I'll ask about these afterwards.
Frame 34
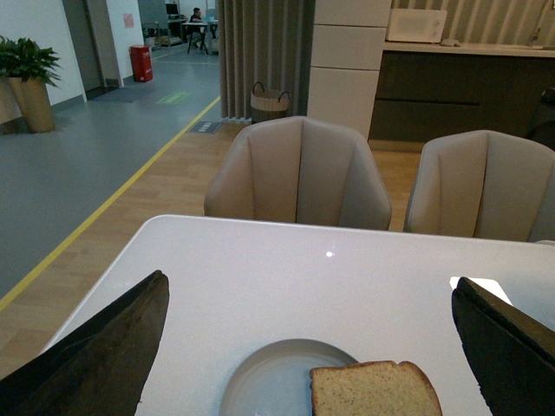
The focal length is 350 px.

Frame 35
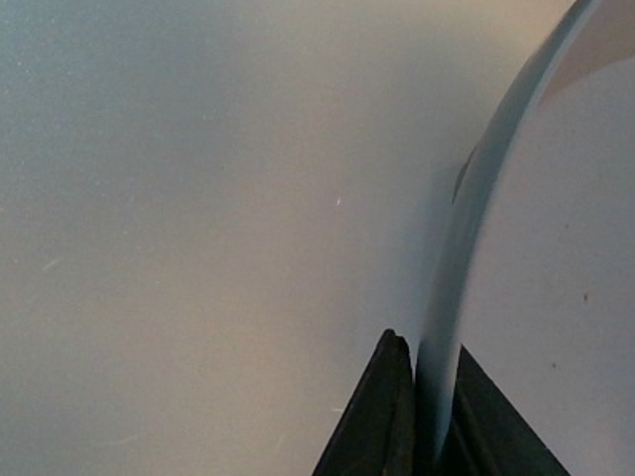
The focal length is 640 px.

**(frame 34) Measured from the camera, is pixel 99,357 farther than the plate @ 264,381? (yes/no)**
No.

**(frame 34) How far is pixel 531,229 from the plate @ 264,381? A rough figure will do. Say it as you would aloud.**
Eight hundred sixty-four millimetres.

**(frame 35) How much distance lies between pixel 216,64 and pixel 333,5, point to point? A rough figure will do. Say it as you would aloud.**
One hundred twenty-two millimetres.

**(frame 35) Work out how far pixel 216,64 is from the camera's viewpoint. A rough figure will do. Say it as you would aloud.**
Four hundred thirty-four millimetres.

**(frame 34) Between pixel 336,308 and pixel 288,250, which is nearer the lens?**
Pixel 336,308.

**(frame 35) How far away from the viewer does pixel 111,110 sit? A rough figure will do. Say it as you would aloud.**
Three hundred ninety millimetres.

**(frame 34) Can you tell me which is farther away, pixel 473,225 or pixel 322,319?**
Pixel 473,225.

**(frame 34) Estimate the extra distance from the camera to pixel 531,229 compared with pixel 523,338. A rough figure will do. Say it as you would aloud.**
Eight hundred forty-eight millimetres.

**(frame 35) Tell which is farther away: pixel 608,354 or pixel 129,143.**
Pixel 129,143.

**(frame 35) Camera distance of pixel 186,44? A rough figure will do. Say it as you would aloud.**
Four hundred twenty-six millimetres.

